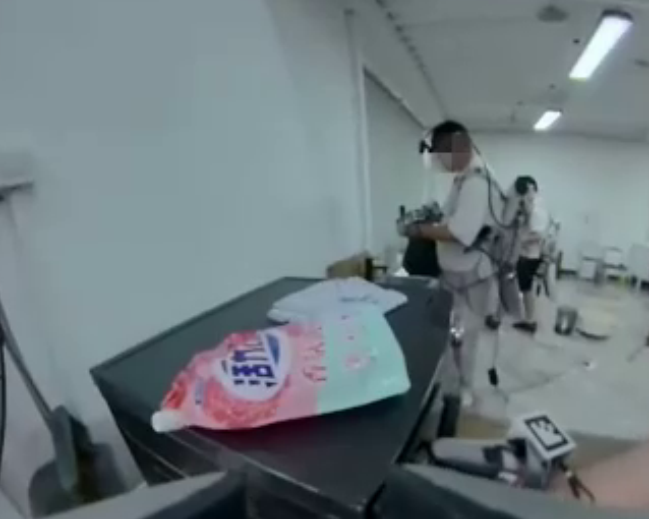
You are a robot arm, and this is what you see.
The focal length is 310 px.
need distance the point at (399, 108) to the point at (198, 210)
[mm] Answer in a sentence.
The 3D distance between the point at (399, 108) and the point at (198, 210) comes to 3366 mm.
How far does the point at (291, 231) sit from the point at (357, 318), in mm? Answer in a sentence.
The distance of the point at (357, 318) from the point at (291, 231) is about 1091 mm.
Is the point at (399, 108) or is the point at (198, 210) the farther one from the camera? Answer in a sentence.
Of the point at (399, 108) and the point at (198, 210), the camera is farther from the point at (399, 108).
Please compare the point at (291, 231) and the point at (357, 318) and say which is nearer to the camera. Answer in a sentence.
In this photo, of the point at (291, 231) and the point at (357, 318), the one closer to the camera is the point at (357, 318).
